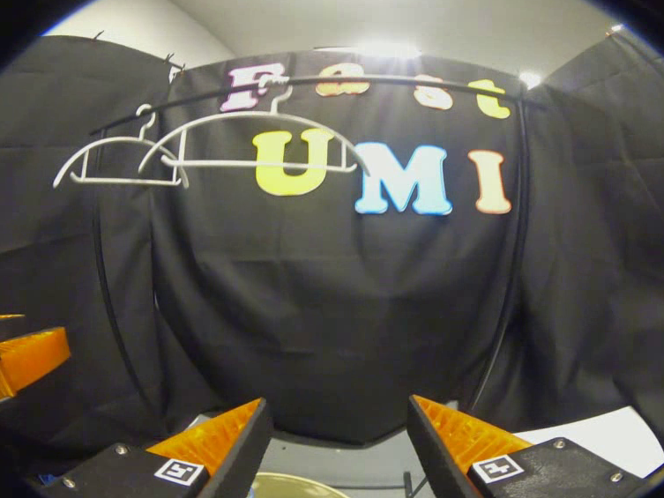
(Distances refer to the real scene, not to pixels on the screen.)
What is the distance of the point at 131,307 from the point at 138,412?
557 millimetres

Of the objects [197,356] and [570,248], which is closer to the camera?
[570,248]

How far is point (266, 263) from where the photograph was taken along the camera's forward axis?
40.71 inches

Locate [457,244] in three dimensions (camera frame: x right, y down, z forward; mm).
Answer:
(463, -26, 972)

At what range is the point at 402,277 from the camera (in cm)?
97.7

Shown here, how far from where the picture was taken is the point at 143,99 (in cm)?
88.4

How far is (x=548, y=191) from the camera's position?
797mm

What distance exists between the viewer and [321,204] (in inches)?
40.11

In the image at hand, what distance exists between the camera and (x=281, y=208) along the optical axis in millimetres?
1032

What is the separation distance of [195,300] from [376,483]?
1035mm

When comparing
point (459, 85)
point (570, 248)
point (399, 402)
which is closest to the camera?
point (459, 85)

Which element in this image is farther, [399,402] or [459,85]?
[399,402]

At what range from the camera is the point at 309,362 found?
0.984 meters

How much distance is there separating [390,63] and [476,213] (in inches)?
32.88

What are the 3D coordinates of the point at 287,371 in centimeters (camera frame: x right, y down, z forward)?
(-17.5, 53.6, 99.0)

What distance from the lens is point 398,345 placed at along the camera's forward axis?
0.963 meters

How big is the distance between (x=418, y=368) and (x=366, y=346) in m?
0.237
